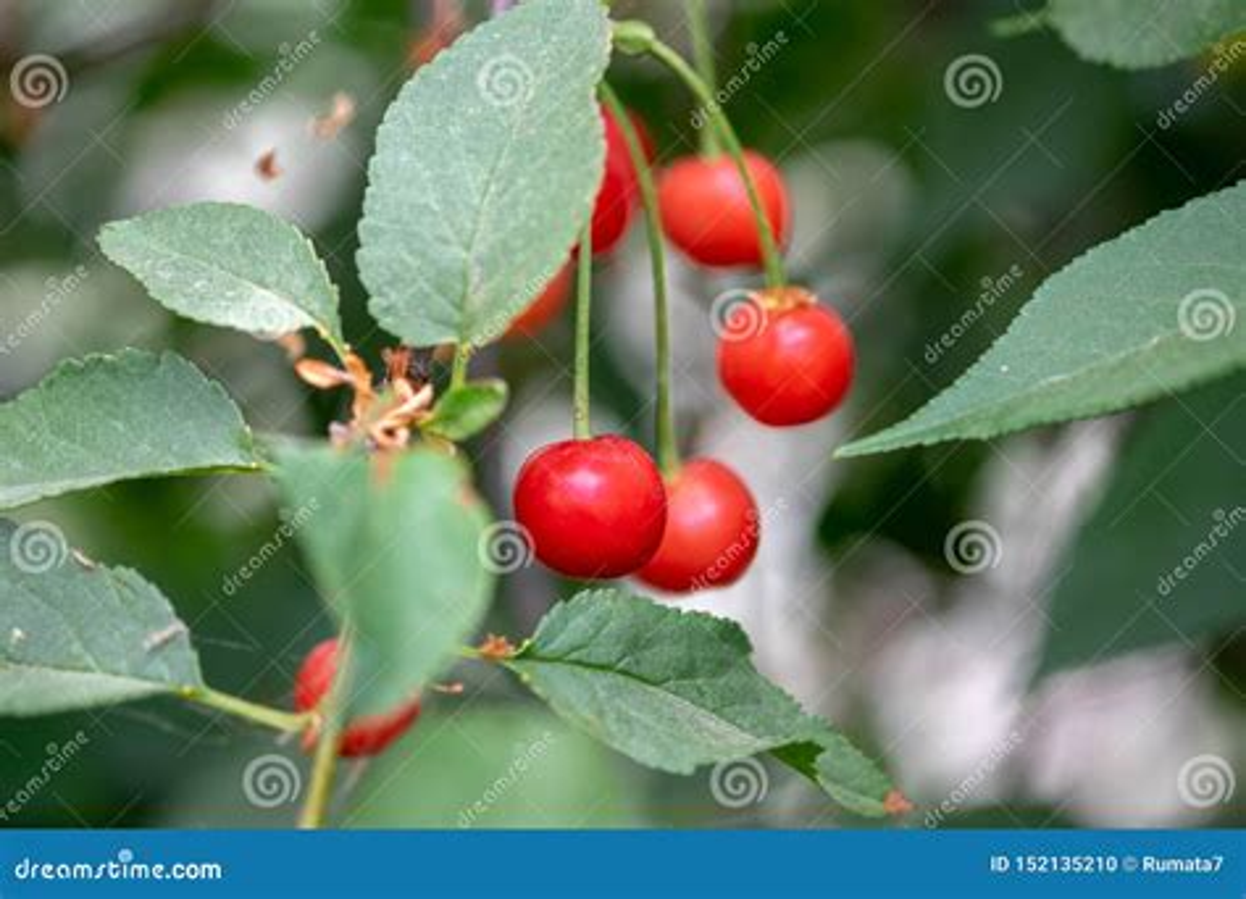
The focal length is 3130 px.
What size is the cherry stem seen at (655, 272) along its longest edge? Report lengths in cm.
That's around 5.6 centimeters.
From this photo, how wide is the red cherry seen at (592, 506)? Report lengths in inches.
Maybe 0.7 inches.
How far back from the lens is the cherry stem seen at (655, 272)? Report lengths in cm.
Depth: 42.8 centimeters.
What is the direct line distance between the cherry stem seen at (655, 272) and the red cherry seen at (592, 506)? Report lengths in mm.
Approximately 61 millimeters.
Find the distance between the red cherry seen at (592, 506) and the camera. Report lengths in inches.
The red cherry seen at (592, 506) sits about 14.8 inches away.
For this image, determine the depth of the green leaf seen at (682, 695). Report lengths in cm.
Looks like 36.7 centimeters.
